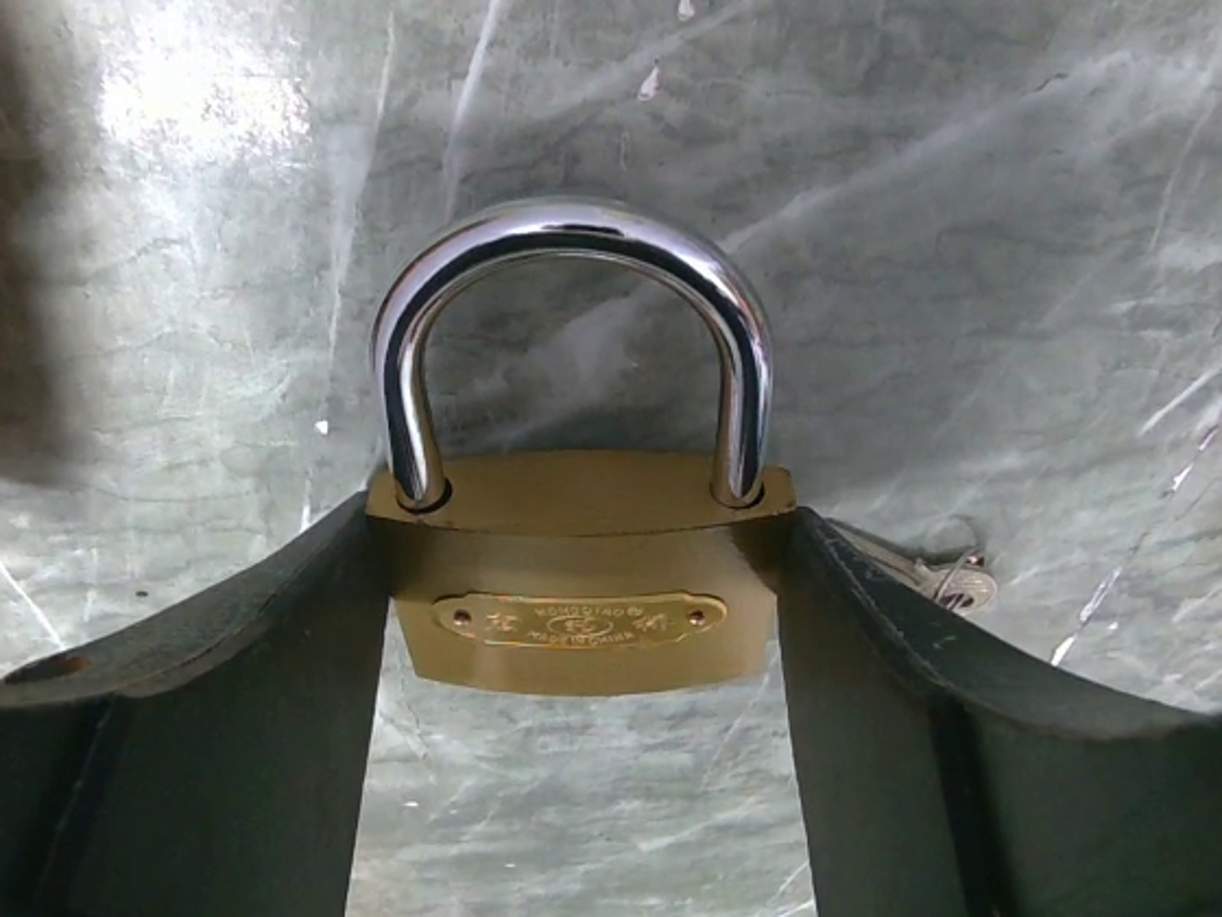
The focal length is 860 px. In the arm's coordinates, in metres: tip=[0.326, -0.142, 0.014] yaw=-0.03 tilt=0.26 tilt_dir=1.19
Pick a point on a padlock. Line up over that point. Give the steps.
Padlock: at (568, 570)
Going straight down, the gripper lands at: (596, 519)
Offset right in the image ~ -0.005 m
Offset up in the image ~ 0.007 m (as if seen from straight overhead; perspective puts the point's pixel below the landing spot)
Image right, in the arm's axes = (cos(yaw), sin(yaw)) = (cos(-0.03), sin(-0.03)) = (1.000, -0.030)
Image up, in the arm's axes = (-sin(yaw), cos(yaw)) = (0.030, 1.000)
Move = offset right * image right + offset up * image up = -0.005 * (1.000, -0.030) + 0.007 * (0.030, 1.000) = (-0.005, 0.007) m
Target = tip + move = (0.326, -0.142) + (-0.005, 0.007) = (0.321, -0.135) m
Length of the move = sqrt((-0.005)**2 + 0.007**2) = 0.009 m
Lined up to begin with (within 0.02 m)? 0.009 < 0.02, so yes
